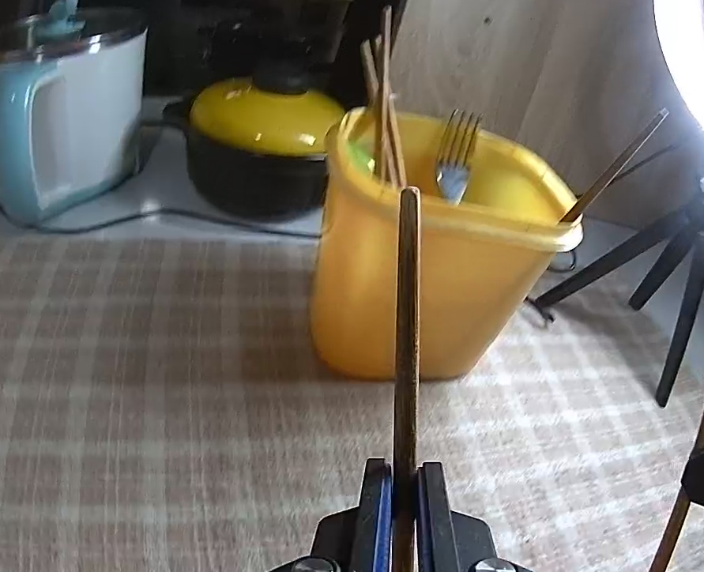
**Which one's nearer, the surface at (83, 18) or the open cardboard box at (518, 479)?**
Not found.

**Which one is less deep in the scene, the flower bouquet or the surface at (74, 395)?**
Can't see any flower bouquet.

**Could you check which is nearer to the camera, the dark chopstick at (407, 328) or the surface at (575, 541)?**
The dark chopstick at (407, 328).

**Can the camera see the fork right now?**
Yep.

